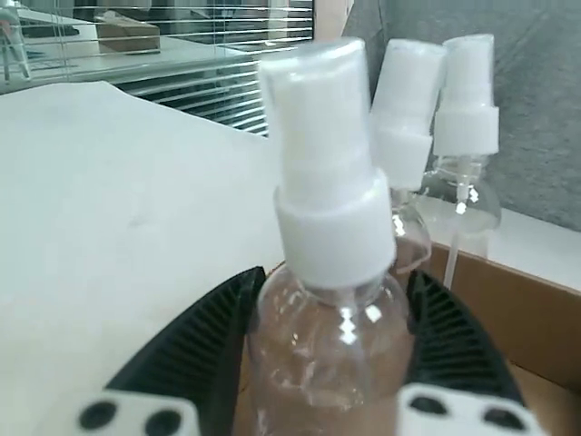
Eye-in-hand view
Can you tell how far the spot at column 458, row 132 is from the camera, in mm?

Roughly 147 millimetres

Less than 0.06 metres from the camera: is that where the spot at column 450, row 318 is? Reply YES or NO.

NO

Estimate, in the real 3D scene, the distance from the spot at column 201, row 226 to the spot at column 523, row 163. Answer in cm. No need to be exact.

Roughly 26 centimetres

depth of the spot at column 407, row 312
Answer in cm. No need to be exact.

Roughly 11 centimetres

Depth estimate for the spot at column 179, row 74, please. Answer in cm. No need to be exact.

Roughly 85 centimetres

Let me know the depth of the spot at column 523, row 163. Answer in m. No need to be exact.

Roughly 0.33 metres

